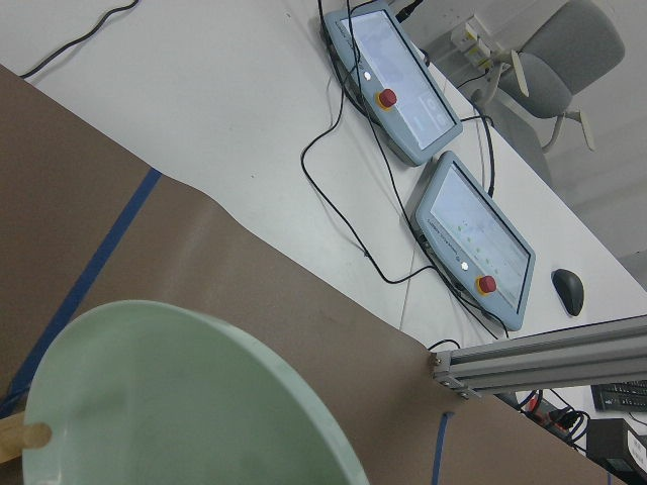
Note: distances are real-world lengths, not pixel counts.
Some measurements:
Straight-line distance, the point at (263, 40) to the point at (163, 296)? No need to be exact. 47 cm.
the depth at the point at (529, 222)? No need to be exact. 105 cm.
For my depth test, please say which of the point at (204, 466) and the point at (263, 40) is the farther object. The point at (263, 40).
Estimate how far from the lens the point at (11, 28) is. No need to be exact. 46 cm.
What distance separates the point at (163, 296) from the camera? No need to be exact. 37 cm.
